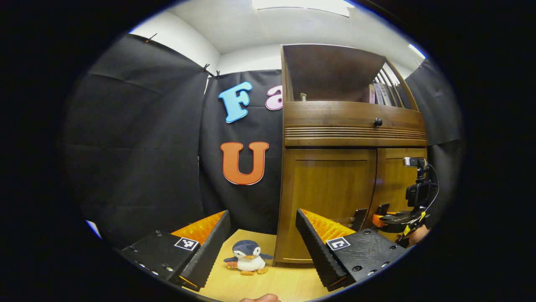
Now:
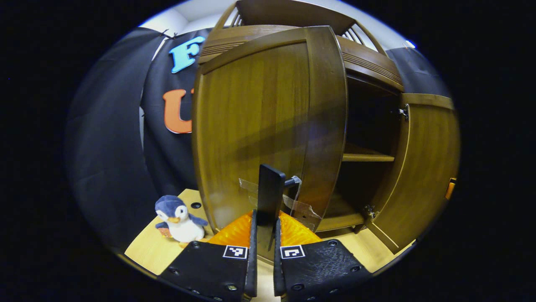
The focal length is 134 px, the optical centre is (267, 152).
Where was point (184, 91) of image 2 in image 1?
[241, 145]
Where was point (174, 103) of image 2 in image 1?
[233, 156]
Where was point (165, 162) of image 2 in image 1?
[221, 206]
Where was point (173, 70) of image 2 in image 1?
[227, 120]
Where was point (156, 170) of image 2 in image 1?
[209, 212]
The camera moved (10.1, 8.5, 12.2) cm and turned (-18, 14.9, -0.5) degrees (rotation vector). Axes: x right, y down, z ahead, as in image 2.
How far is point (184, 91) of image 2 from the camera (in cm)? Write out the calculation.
In image 1: (241, 145)
Lens distortion: too large to triangulate
Depth: about 53.7 cm
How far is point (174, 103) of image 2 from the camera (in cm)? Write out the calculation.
In image 1: (233, 156)
Lens distortion: too large to triangulate
Depth: about 53.8 cm
